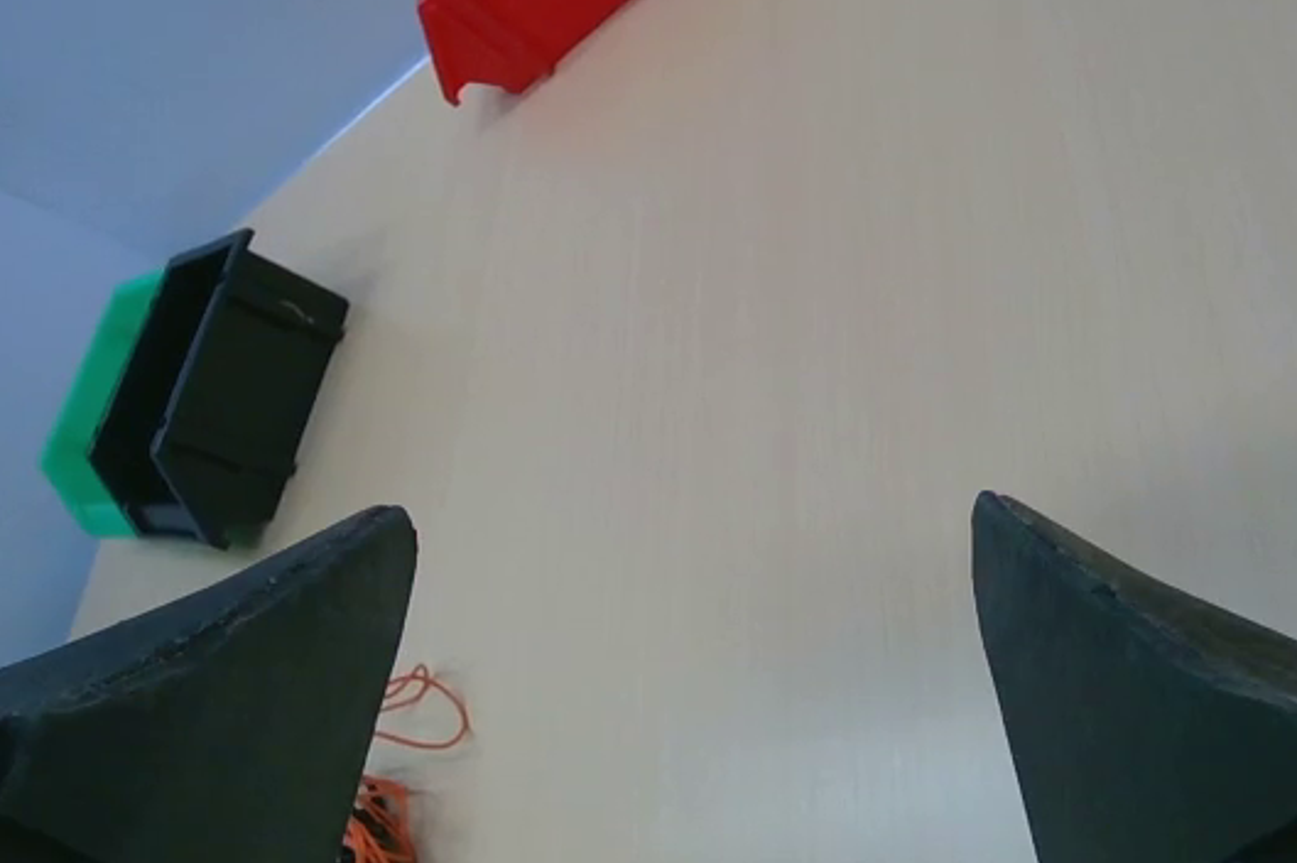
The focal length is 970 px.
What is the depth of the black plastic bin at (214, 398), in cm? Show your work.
Physical size ~ 16.9 cm
Edge pixels: (161, 532), (274, 265)
Size in pixels = sqrt((274 - 161)**2 + (532 - 265)**2) = 290 px
Distance = focal length * physical size / size in pixels = 970 * 16.9 / 290 = 56.5 cm
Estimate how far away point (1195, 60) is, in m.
0.27
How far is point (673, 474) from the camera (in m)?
0.35
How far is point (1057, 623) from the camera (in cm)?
11.1
